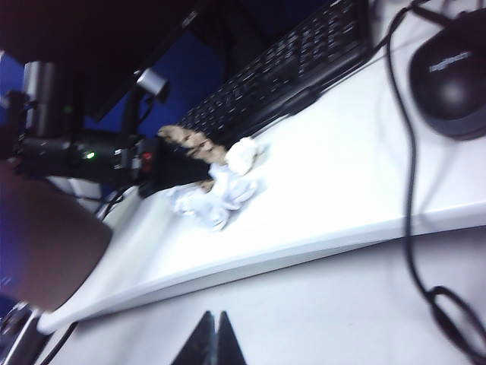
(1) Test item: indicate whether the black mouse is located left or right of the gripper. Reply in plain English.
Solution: Right, that's it.
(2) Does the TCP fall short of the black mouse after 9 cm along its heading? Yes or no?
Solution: yes
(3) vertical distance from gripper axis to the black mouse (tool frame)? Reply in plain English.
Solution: Offset is 3.3 cm up.
